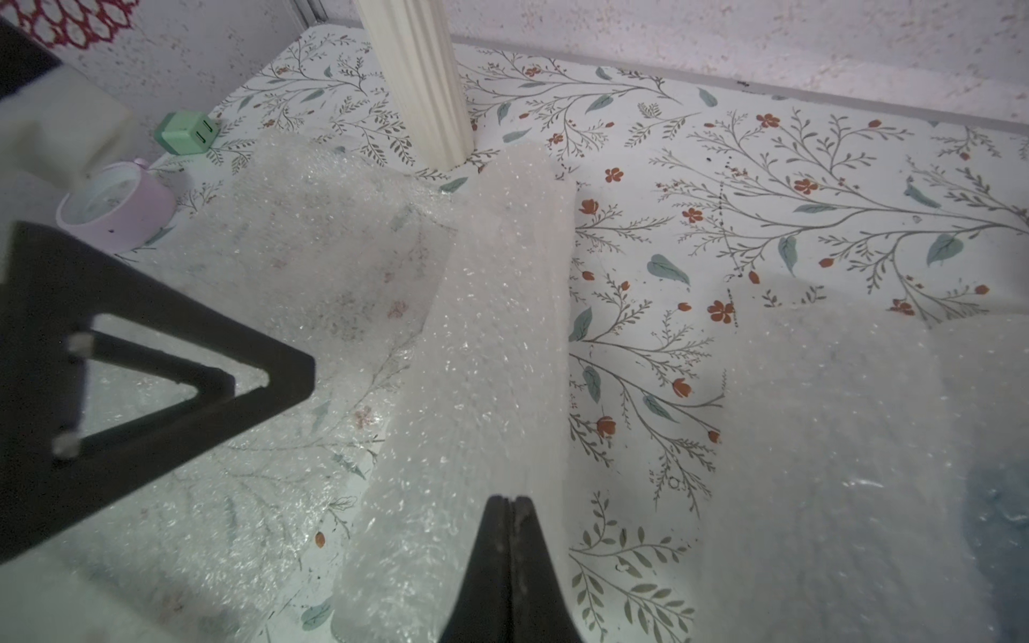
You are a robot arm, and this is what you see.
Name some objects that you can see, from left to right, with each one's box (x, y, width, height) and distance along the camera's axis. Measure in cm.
white ribbed column: [356, 0, 117, 171]; 25.6 cm
clear bubble wrap: [696, 302, 302, 341]; 13.1 cm

